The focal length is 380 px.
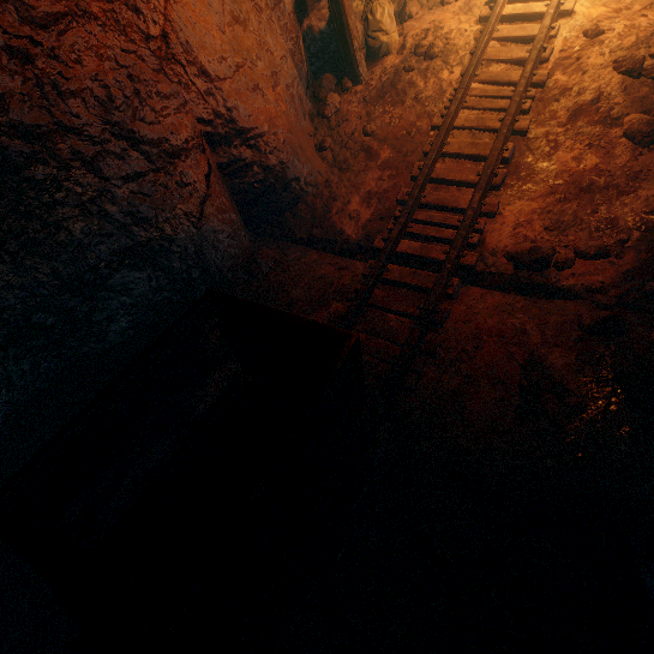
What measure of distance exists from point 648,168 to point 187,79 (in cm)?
485

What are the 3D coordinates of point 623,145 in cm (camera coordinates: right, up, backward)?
(328, 200, -437)

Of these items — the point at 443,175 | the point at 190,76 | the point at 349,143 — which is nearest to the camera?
the point at 190,76

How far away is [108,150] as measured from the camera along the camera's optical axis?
3.65 m

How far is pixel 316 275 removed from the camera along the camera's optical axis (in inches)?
184

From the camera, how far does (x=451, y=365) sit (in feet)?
11.5

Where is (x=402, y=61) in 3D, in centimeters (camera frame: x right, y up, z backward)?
(113, 397, -599)

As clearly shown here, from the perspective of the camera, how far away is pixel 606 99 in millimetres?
4542

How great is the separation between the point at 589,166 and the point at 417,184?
188 cm

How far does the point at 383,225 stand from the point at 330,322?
1636 mm

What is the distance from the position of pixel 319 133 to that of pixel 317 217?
1609 millimetres

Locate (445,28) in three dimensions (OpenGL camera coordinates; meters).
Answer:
(1.76, 4.41, -5.93)

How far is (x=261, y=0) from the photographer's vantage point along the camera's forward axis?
4823 millimetres

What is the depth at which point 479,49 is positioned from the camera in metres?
5.36

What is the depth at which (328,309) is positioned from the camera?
4265mm

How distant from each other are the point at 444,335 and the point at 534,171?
7.94 feet

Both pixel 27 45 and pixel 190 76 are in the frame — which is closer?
pixel 27 45

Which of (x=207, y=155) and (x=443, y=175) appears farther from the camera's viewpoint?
(x=443, y=175)

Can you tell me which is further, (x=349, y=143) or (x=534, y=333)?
(x=349, y=143)

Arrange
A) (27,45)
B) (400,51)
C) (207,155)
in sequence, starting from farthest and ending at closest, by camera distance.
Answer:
(400,51) → (207,155) → (27,45)

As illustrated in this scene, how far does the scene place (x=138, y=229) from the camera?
4102 mm

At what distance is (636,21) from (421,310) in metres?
4.61

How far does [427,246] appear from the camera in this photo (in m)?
4.39
